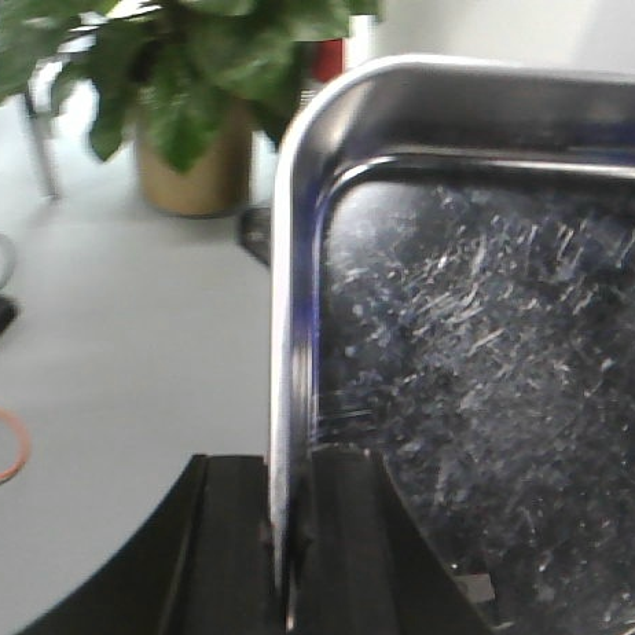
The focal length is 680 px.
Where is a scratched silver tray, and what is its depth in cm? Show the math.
Pixel: (502, 254)
Endpoints: (499, 66), (499, 630)
Size in the image = 630 - 66 = 564 px
Actual size ≈ 14.2 cm
Distance from the camera = focal length · actual size / size in the image = 680 · 14.2 / 564 = 17.1 cm
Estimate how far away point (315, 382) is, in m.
0.15
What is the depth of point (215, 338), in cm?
143.6
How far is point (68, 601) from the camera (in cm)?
8.0
